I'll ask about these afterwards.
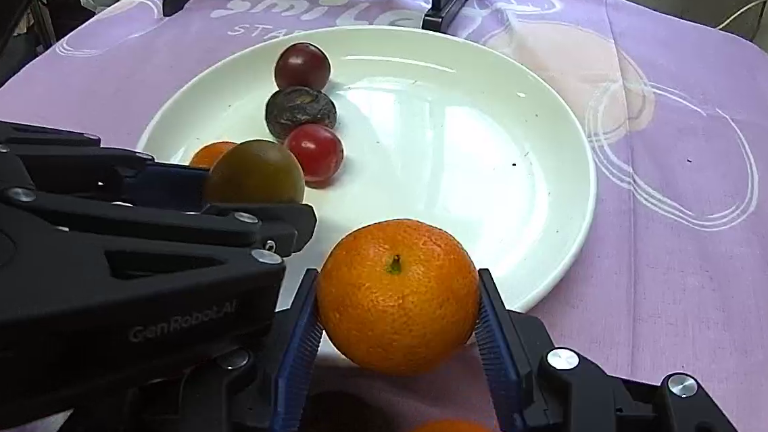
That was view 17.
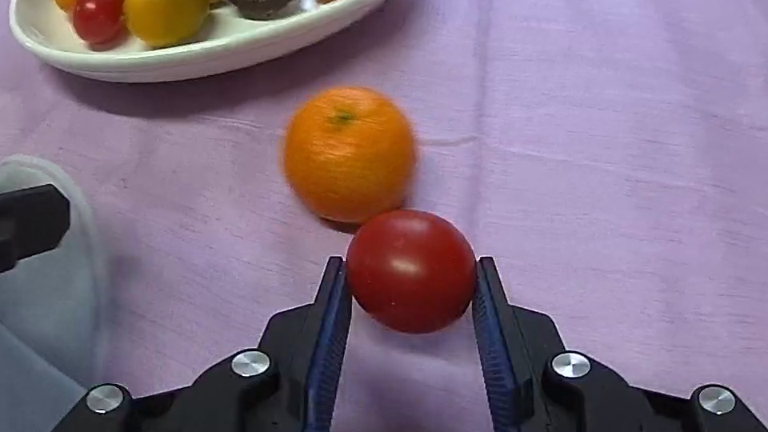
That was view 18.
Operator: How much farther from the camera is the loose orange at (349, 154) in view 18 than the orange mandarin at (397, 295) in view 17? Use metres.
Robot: 0.055 m
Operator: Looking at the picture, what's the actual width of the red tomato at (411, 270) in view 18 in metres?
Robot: about 0.030 m
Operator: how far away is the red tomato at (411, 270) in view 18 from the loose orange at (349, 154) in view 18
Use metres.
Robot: about 0.051 m
